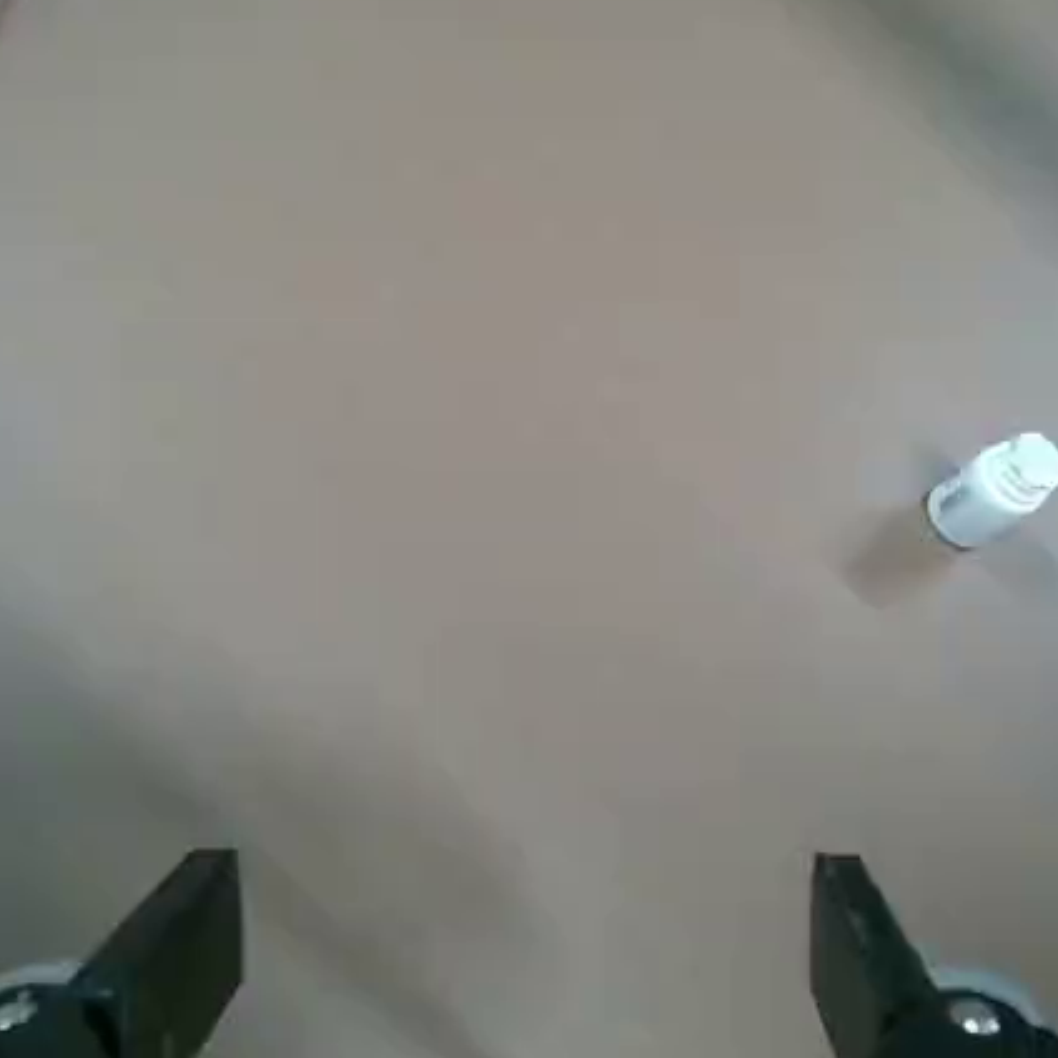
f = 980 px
From the image, the width of the white bottle at [1011, 477] is estimated at 3.2 cm.
Measured end to end, the white bottle at [1011, 477] is approximately 6.0 cm.
The distance between the lens and the white bottle at [1011, 477] is 41.1 cm.
